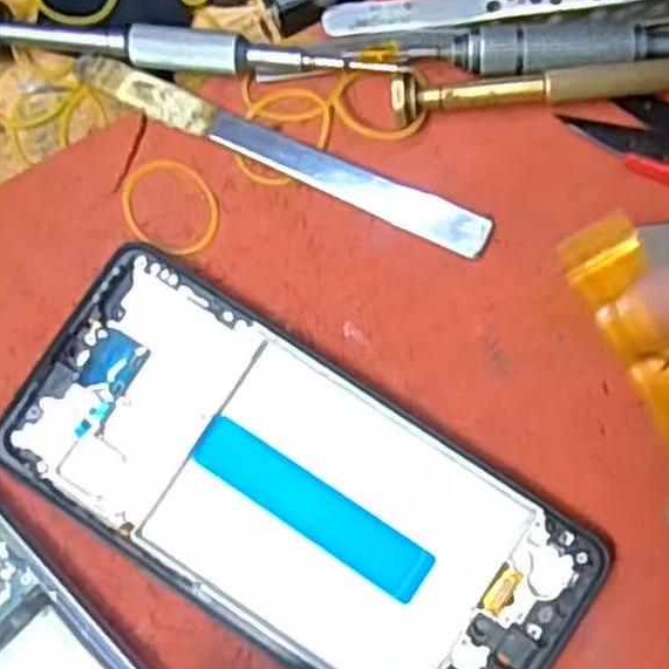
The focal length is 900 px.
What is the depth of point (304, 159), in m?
0.253
